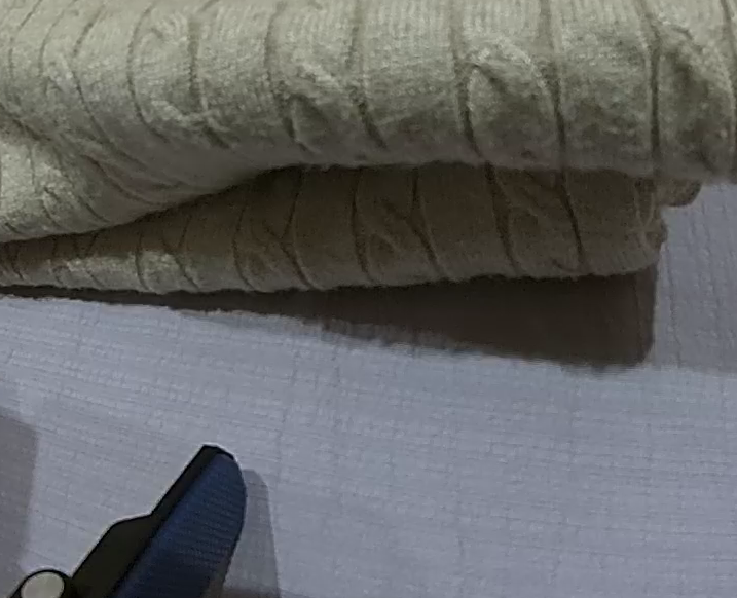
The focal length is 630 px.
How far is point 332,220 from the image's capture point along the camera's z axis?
0.122m

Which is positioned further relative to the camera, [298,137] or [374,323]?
[374,323]

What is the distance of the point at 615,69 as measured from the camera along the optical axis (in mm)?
72

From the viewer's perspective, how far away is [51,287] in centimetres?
16.1

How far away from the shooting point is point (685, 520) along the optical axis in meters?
0.098

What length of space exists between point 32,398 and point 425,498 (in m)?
0.103

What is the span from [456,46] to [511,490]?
0.078 meters

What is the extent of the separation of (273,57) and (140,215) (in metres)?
0.063

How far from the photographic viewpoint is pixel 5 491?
0.420ft

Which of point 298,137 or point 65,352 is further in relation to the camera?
point 65,352

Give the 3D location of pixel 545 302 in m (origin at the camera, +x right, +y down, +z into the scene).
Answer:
(0.038, 0.001, 0.129)

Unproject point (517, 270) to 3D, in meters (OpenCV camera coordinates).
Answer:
(0.028, -0.005, 0.116)

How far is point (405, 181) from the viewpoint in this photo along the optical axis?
0.381ft

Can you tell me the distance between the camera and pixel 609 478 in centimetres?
10.6

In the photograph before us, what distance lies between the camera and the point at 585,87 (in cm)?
7.4

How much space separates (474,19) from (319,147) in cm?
3.3

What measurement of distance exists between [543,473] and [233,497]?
0.192 ft

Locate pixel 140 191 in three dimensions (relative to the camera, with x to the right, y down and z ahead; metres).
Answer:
(-0.049, -0.022, 0.125)

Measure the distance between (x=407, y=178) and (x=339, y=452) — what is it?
0.055 m

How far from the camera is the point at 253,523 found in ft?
0.381
